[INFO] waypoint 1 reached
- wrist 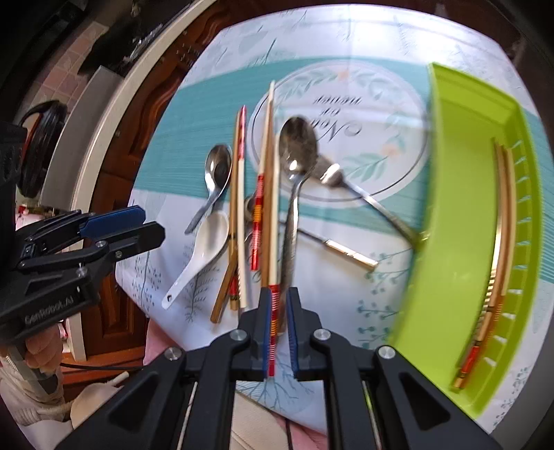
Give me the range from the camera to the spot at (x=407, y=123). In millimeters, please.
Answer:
157 millimetres
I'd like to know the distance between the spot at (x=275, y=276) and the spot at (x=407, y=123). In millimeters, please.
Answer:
197 millimetres
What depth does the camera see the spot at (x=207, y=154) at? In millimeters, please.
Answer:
250 millimetres
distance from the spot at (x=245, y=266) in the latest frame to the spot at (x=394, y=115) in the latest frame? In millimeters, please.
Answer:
215 millimetres
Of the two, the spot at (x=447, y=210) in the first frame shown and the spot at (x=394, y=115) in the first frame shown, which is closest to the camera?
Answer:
the spot at (x=447, y=210) in the first frame shown
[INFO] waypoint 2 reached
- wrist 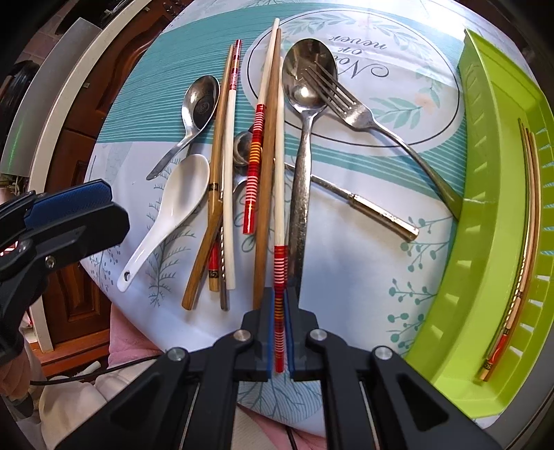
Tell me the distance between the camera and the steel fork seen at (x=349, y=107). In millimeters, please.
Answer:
118 millimetres
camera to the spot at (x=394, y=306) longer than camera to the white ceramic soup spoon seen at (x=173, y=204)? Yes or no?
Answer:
no
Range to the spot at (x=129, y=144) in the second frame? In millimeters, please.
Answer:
183 millimetres
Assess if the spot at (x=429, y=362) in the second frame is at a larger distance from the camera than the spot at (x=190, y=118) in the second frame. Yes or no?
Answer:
no
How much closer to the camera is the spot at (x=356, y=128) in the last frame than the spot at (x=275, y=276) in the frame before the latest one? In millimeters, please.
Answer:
59 millimetres
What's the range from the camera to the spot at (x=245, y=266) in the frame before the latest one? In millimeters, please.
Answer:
203 millimetres
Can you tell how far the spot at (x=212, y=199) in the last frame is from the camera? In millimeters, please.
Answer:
141 millimetres
